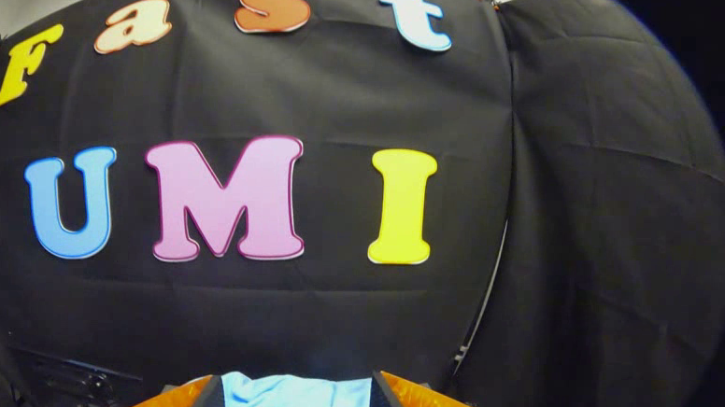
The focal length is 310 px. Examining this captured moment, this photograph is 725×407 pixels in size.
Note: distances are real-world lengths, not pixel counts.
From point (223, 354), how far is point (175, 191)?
1.544 ft

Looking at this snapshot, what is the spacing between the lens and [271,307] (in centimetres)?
63.6

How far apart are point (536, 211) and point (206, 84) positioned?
0.886 metres

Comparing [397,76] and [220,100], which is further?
[397,76]

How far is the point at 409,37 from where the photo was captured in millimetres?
716

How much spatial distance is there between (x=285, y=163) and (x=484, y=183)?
0.502m

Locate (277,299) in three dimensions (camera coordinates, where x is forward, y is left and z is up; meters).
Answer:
(0.639, 0.190, -0.247)

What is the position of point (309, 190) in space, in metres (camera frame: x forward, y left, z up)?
(0.655, 0.112, 0.032)

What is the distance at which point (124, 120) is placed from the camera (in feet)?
1.781

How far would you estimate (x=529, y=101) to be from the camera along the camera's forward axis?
756 mm

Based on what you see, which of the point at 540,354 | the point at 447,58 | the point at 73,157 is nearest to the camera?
the point at 73,157

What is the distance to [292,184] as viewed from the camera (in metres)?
0.646

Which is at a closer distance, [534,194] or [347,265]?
[347,265]

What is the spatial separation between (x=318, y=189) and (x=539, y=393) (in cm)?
84.8

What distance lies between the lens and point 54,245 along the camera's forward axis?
0.482m

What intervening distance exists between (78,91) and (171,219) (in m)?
0.523

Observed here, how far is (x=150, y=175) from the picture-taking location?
567mm

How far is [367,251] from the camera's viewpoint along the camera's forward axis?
2.251 feet

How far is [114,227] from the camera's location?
1.776 feet

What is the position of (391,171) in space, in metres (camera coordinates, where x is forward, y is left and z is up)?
(0.695, -0.068, 0.085)

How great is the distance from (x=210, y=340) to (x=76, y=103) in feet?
2.677

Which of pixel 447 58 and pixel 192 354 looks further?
pixel 447 58

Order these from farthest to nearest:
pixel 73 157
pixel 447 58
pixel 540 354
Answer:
1. pixel 447 58
2. pixel 540 354
3. pixel 73 157
